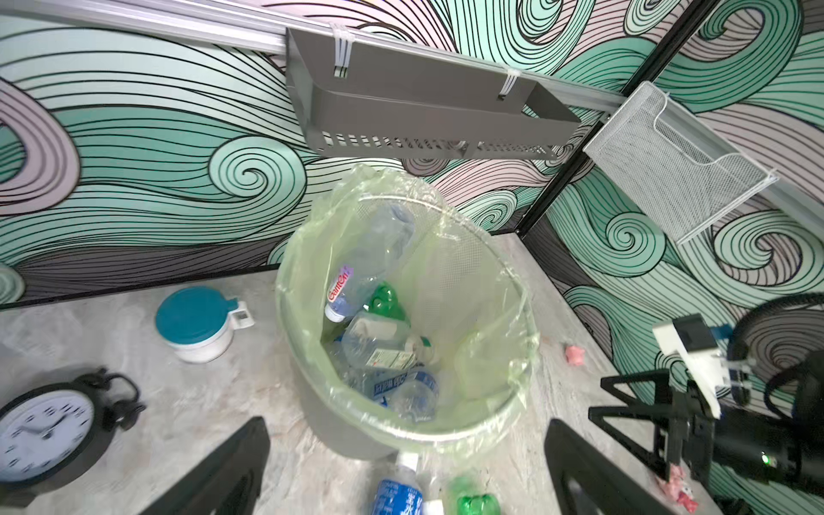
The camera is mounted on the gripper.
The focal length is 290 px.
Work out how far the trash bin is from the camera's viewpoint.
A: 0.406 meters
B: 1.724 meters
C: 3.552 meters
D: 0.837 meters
A
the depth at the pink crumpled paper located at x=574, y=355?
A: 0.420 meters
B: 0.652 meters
B
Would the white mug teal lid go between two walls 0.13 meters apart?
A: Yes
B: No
A
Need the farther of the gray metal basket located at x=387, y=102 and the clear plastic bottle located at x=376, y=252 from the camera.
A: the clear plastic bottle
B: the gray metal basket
A
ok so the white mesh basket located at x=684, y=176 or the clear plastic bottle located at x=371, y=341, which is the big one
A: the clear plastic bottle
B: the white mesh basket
B
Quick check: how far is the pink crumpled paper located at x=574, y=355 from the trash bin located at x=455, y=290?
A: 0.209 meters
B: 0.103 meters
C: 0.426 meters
C
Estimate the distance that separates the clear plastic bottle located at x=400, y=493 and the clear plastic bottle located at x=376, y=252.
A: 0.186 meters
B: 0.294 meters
B
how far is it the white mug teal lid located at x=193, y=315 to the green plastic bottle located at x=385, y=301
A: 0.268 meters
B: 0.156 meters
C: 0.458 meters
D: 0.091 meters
A
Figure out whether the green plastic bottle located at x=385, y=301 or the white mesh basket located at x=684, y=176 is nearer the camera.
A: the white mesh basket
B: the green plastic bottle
B
